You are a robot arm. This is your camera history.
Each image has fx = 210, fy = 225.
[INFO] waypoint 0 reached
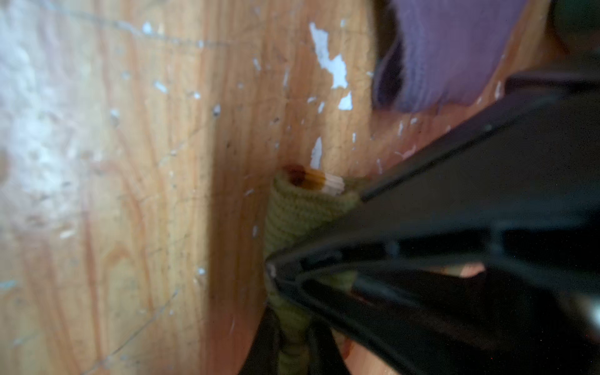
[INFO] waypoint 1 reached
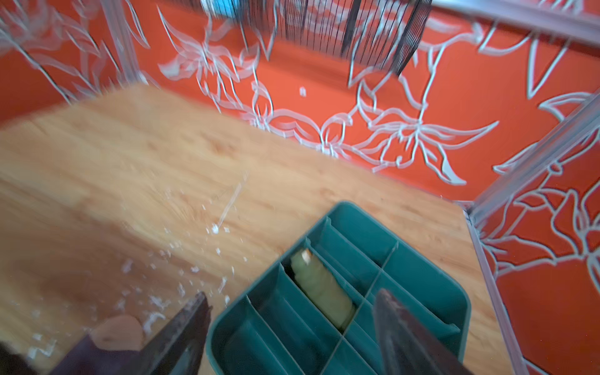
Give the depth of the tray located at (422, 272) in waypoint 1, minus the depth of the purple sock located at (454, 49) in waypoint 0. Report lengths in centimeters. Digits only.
27.4

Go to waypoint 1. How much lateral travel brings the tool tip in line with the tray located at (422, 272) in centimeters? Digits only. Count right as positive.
21.9

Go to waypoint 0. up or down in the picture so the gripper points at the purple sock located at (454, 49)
up

